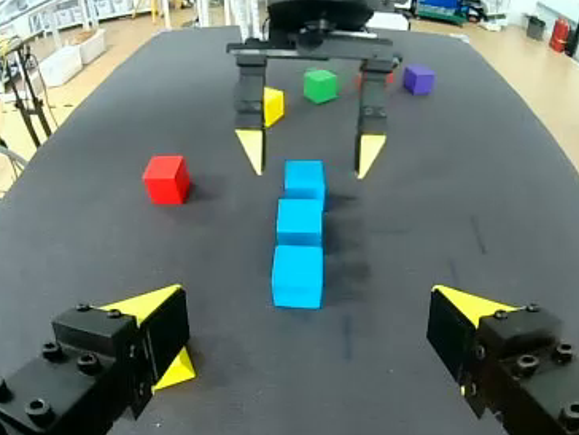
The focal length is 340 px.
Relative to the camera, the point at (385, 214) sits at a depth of 10.6 inches.
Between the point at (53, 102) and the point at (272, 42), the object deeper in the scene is the point at (53, 102).
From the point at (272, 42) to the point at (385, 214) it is 6.5 inches.
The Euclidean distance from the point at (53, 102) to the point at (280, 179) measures 109.8 inches.
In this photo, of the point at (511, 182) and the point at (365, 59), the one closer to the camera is the point at (365, 59).
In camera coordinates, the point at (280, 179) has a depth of 11.9 inches.
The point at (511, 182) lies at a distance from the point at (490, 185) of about 1.2 inches.
